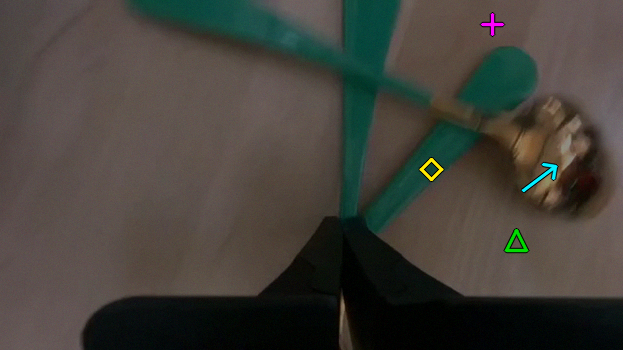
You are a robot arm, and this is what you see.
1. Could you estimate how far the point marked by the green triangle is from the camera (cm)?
about 12.7 cm
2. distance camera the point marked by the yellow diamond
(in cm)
about 11.7 cm
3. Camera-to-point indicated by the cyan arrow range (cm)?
about 11.4 cm
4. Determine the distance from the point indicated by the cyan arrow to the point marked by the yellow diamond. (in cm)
about 4.4 cm
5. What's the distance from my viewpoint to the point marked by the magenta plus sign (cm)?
about 12.4 cm
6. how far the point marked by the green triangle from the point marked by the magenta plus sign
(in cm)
about 8.7 cm
